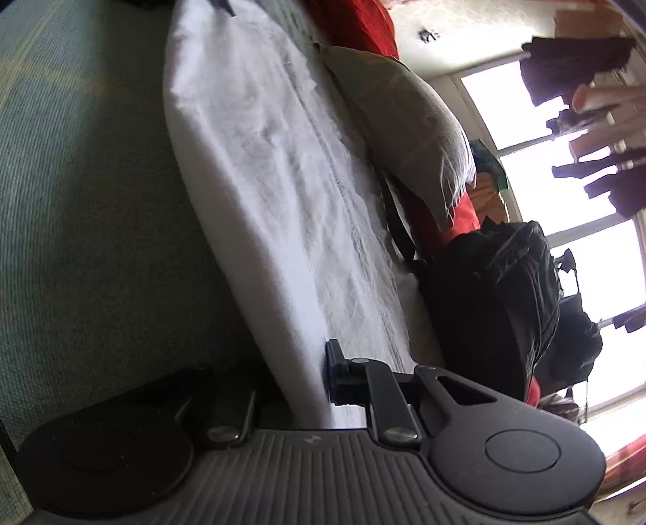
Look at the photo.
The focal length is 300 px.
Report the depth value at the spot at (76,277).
Roughly 6.8 cm.
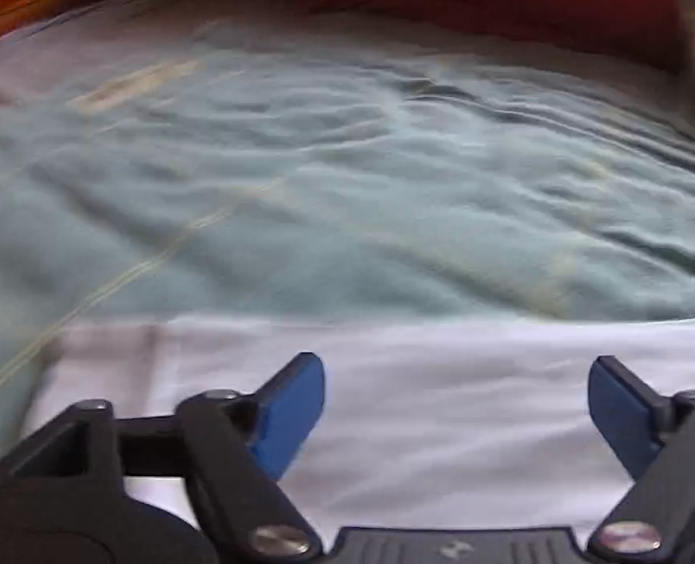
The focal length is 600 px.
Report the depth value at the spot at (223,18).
Roughly 62.6 cm.
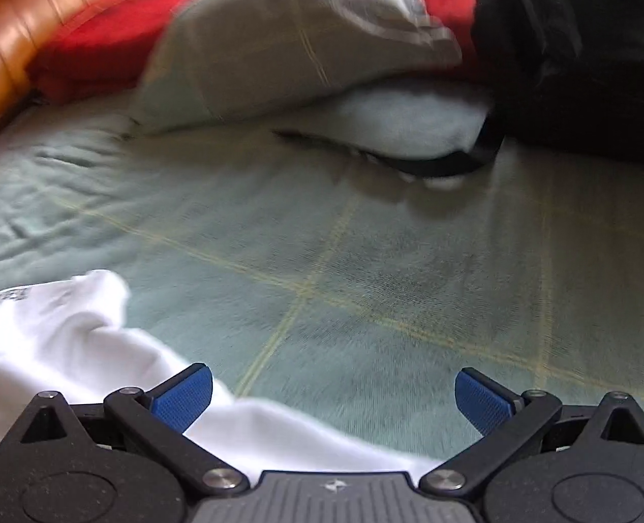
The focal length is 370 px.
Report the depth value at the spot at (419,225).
Roughly 27.4 cm.
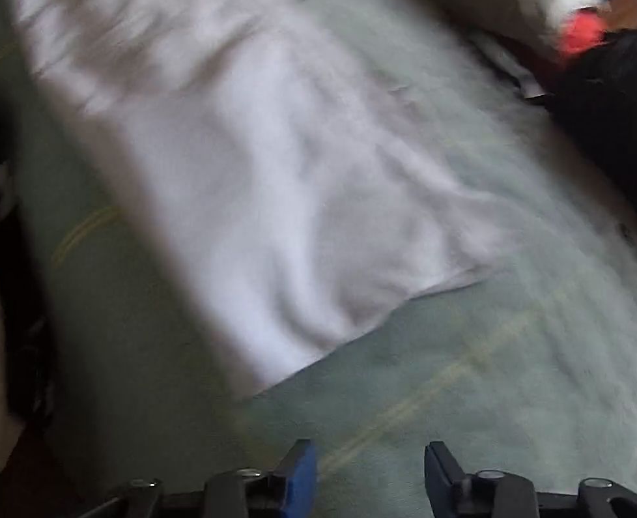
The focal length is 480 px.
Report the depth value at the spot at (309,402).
Roughly 21.1 cm.
